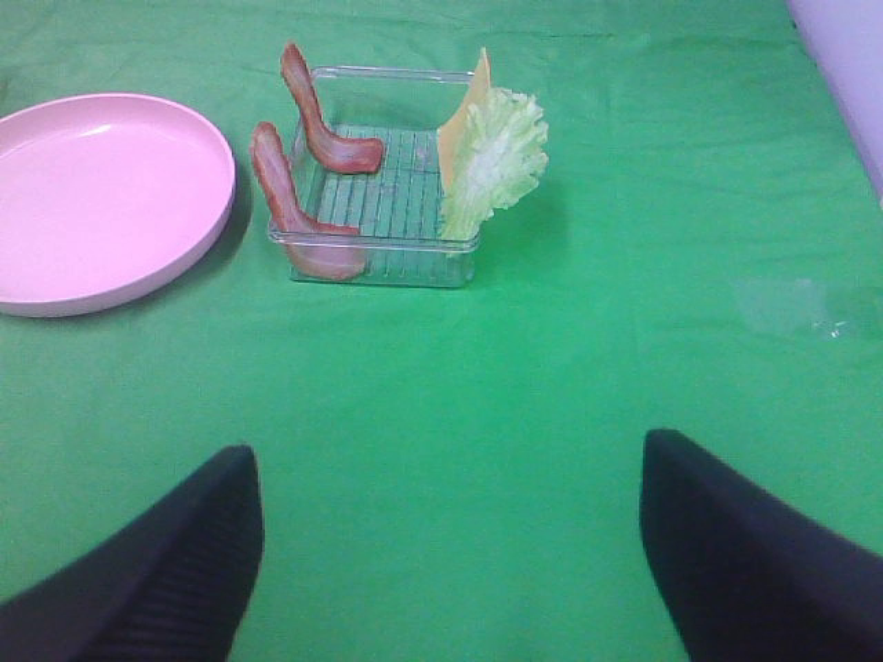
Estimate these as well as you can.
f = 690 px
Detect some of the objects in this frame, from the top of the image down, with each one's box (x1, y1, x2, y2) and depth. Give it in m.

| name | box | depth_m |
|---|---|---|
| green lettuce leaf | [439, 87, 548, 240] | 0.435 |
| pink plate | [0, 94, 235, 317] | 0.489 |

